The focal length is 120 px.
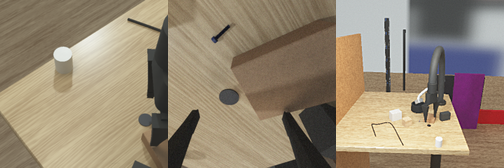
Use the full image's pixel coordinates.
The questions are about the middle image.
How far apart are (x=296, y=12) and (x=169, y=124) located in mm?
210

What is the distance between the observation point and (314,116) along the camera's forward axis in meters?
0.142

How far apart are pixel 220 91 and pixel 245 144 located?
11.6 cm

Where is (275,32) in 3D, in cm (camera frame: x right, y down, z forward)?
(2.0, -4.5, 10.3)

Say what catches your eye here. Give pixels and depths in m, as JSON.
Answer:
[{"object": "box", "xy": [292, 70], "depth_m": 0.095}, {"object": "coin", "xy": [228, 96], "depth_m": 0.139}, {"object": "bolt", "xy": [220, 34], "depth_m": 0.097}]

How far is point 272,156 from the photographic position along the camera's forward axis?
8.83 inches

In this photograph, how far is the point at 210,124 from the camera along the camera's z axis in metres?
0.170

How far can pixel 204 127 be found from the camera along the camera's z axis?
173mm

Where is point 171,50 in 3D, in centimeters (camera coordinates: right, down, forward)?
(-7.9, -3.3, 10.5)

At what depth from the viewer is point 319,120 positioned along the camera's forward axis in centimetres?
13.5

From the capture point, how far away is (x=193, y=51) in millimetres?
107

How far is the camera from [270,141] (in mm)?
197

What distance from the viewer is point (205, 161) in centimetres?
23.2

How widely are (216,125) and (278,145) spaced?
111mm
